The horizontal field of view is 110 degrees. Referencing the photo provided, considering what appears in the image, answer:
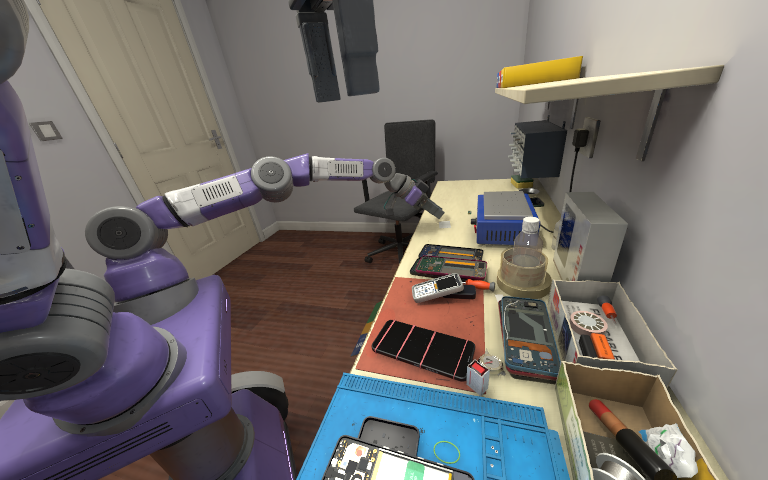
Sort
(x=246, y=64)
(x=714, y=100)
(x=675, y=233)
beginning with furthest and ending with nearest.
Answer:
(x=246, y=64) → (x=675, y=233) → (x=714, y=100)

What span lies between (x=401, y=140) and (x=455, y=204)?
45.81 inches

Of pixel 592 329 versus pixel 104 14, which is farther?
pixel 104 14

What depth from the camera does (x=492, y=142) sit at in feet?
6.618

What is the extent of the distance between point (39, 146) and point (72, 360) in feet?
6.014

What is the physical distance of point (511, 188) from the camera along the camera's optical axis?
3.742 feet

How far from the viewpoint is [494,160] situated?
81.49 inches

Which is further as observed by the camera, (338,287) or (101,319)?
(338,287)

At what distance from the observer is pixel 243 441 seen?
708mm

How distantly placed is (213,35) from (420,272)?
2.765 meters

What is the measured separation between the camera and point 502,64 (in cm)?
178.8

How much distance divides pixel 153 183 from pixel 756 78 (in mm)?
2499

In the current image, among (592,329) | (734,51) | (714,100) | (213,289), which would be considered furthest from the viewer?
(213,289)

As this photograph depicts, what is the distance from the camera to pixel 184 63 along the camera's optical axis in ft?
6.611

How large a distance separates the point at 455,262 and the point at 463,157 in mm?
1668

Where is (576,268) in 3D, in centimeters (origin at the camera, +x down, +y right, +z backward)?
(5.2, 35.4, -50.3)

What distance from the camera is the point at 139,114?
176.3 centimetres

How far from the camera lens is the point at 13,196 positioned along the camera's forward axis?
0.216 metres

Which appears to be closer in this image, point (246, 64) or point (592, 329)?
point (592, 329)

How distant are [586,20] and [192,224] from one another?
1121 millimetres

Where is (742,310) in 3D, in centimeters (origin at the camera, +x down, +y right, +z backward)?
(7.1, 35.9, -27.4)

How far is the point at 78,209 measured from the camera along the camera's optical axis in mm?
1503

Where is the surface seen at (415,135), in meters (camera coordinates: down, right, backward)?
(-0.745, 0.225, -1.950)
